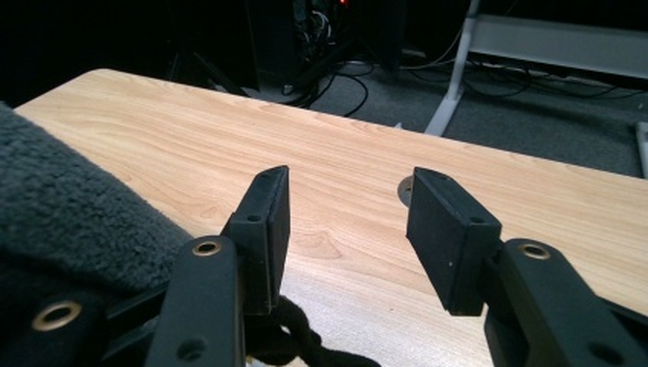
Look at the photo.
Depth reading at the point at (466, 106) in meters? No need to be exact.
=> roughly 1.5 m
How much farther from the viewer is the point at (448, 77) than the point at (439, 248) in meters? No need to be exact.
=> roughly 1.6 m
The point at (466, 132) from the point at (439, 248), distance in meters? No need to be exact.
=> roughly 1.4 m
